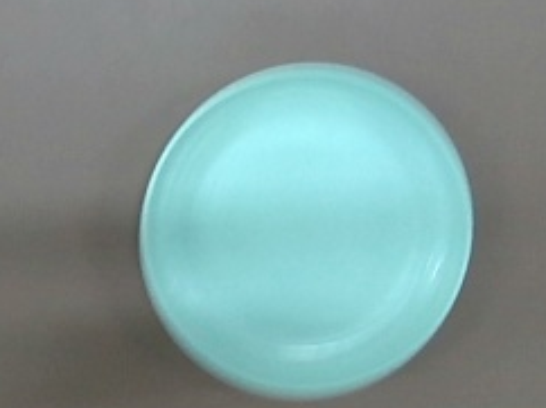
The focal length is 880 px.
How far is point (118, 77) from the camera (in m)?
0.529
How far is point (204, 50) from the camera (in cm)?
53.1
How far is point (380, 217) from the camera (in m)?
0.541
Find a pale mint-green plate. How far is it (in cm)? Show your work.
Position in the image: (307, 204)
Edges: (305, 64), (305, 397)
Size in pixels = 397 - 64 = 333 px
Physical size: about 20.0 cm
Distance = focal length * physical size / size in pixels = 880 * 20.0 / 333 = 52.9 cm
